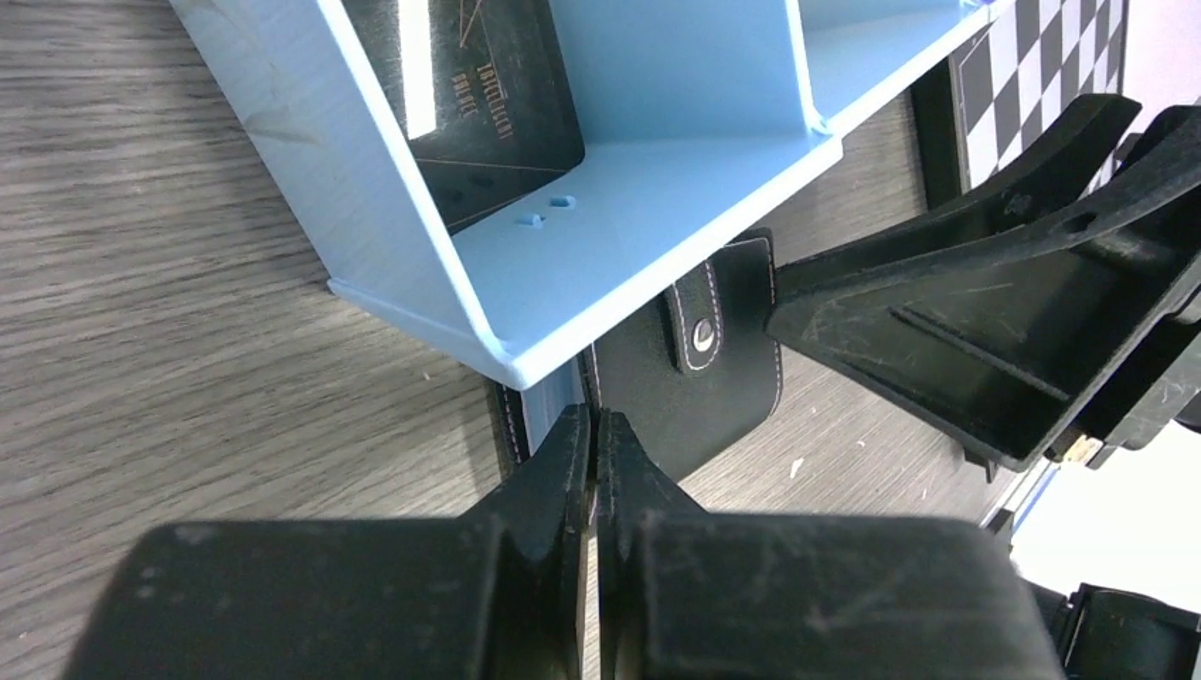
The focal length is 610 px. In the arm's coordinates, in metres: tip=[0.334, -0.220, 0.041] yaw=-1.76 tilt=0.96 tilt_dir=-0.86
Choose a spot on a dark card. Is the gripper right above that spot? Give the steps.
Dark card: pixel (496, 128)
Where the gripper would land: (524, 395)
Error right in the picture ≈ -0.020 m
Error up in the picture ≈ 0.065 m
Picture right, in the arm's axes = (cos(yaw), sin(yaw)) = (cos(-1.76), sin(-1.76)) = (-0.188, -0.982)
Picture up, in the arm's axes = (-sin(yaw), cos(yaw)) = (0.982, -0.188)
Move = error right · picture right + error up · picture up = -0.020 · (-0.188, -0.982) + 0.065 · (0.982, -0.188) = (0.068, 0.007) m
New position = tip + move = (0.334, -0.220) + (0.068, 0.007) = (0.402, -0.213) m
Distance to move = √(0.068² + 0.007²) = 0.068 m
Lined up (within 0.02 m)? 0.068 ≥ 0.02, so no
